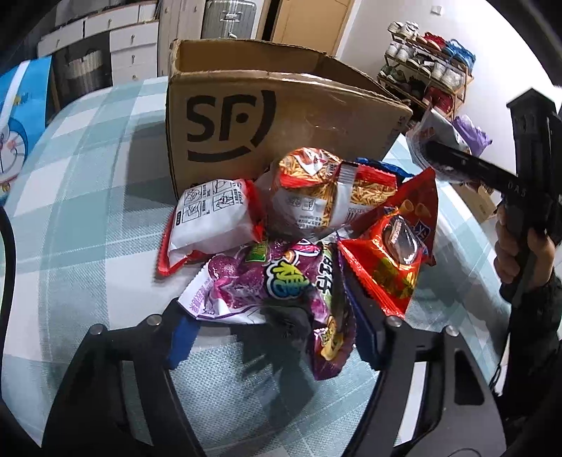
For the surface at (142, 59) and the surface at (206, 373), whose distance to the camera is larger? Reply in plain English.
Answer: Of the surface at (142, 59) and the surface at (206, 373), the more remote from the camera is the surface at (142, 59).
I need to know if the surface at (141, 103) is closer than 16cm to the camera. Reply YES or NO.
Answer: NO
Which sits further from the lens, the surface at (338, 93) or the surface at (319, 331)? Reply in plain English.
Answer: Checking the surface at (319, 331) against the surface at (338, 93), the farther from the camera turns out to be the surface at (338, 93).
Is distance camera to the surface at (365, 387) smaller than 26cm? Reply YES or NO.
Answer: YES
